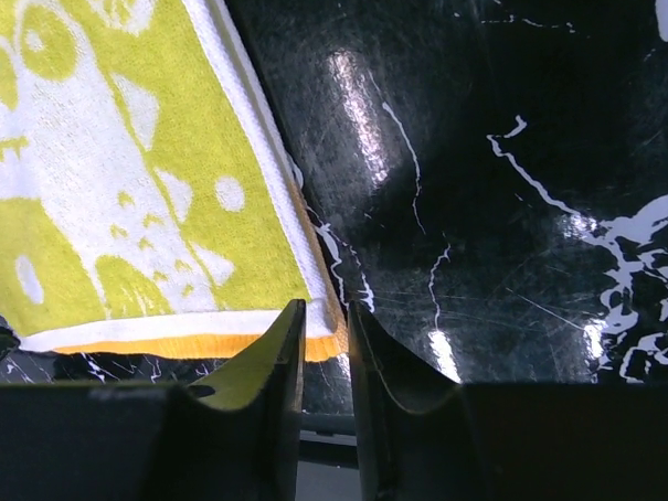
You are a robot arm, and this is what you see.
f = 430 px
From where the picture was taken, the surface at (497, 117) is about 11.8 centimeters away.
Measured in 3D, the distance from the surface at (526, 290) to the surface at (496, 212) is 3.0 centimeters.
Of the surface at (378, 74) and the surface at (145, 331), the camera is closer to the surface at (378, 74).
